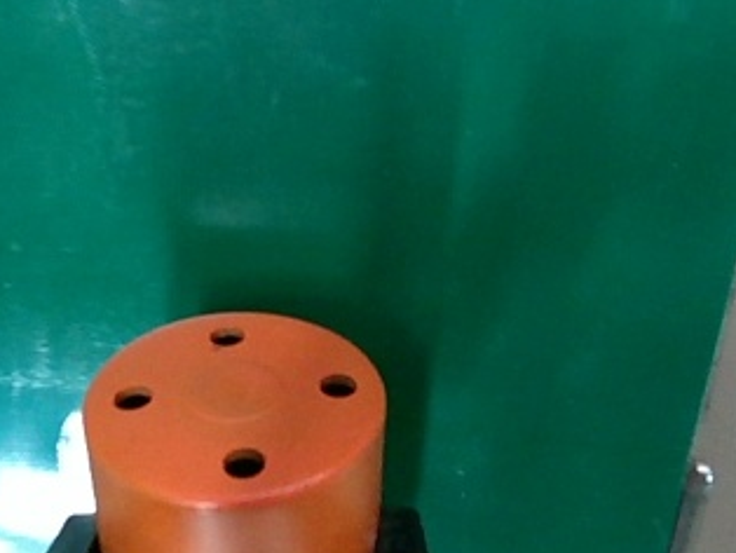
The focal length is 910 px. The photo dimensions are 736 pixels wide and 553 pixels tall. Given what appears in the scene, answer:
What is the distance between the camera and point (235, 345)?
14.5 centimetres

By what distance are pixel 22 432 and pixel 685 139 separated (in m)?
0.143

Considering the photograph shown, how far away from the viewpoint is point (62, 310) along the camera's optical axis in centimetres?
17.7

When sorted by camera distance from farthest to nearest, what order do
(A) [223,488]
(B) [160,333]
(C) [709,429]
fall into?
1. (C) [709,429]
2. (B) [160,333]
3. (A) [223,488]

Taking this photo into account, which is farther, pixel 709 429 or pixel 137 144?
pixel 709 429

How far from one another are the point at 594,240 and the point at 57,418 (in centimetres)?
11.3

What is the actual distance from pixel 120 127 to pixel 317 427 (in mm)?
71

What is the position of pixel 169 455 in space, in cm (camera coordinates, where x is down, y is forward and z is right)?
(2.4, 12.5, -2.7)

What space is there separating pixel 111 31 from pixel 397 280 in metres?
0.070

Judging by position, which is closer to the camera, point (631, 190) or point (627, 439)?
point (631, 190)

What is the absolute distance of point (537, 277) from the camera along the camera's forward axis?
17.4 cm

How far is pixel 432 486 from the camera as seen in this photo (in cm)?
19.3

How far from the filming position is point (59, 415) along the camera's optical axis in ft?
0.609

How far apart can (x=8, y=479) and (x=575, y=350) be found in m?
0.121

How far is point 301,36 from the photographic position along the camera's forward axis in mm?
156

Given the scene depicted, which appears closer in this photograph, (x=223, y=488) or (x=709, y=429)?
(x=223, y=488)

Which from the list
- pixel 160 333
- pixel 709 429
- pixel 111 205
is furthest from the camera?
pixel 709 429

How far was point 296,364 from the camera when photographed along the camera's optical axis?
0.142m

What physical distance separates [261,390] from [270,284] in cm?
4.1

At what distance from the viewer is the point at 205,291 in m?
0.175

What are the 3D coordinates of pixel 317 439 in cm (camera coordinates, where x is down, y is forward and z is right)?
(2.3, 12.8, -0.7)

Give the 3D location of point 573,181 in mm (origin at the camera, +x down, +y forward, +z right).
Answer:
(-17, 166, 37)

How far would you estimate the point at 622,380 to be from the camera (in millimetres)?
183
